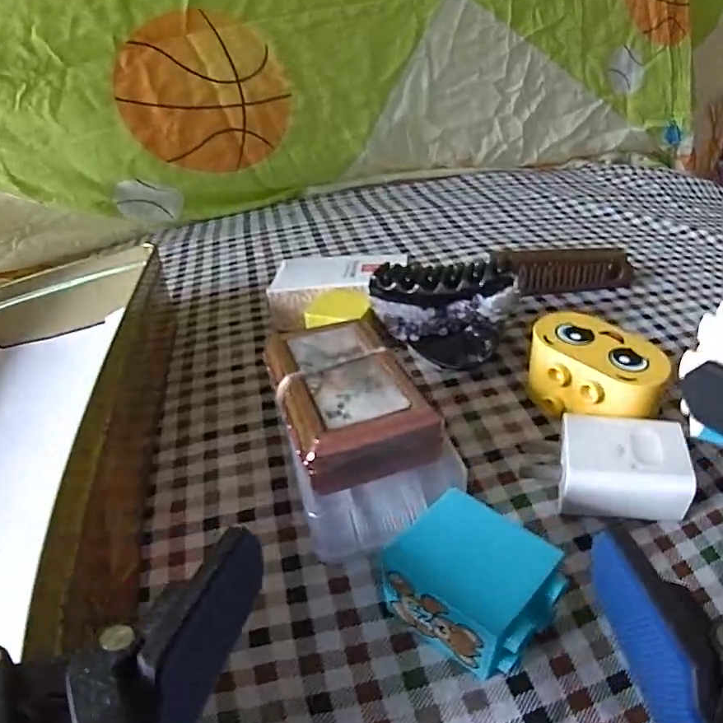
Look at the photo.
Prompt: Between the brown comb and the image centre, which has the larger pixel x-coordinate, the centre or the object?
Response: the object

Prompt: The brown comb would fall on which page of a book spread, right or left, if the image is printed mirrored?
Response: left

